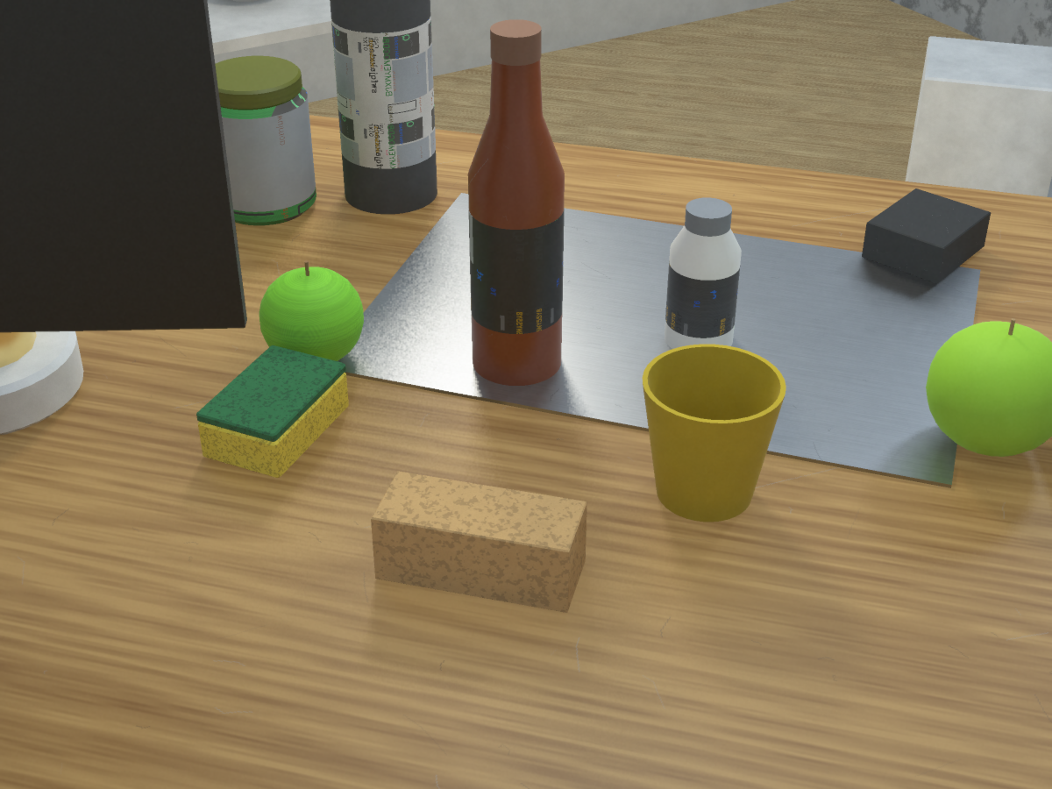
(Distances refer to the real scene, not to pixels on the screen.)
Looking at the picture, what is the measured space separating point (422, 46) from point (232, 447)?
0.387 meters

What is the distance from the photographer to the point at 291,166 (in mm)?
1115

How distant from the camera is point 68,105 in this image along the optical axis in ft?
2.200

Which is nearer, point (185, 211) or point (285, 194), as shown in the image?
point (185, 211)

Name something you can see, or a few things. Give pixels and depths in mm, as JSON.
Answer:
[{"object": "sponge", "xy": [273, 410], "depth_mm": 866}, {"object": "jar", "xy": [266, 138], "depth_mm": 1092}]

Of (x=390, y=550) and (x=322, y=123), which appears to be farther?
(x=322, y=123)

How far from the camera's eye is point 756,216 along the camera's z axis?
1.150 metres

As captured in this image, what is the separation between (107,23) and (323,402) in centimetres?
30.6

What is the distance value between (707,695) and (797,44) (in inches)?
127.97

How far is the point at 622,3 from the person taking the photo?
3.725m

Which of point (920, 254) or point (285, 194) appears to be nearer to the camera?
point (920, 254)

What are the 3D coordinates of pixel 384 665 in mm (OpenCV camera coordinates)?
(-72, 139, 736)

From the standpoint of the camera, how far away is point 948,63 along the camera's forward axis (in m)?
2.568

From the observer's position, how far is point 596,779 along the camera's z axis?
675 millimetres

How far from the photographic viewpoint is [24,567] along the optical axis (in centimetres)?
79.9

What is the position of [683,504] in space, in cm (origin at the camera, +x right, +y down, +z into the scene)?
(9.1, 6.3, 82.8)

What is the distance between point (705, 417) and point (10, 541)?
0.409m

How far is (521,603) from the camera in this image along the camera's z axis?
0.773m
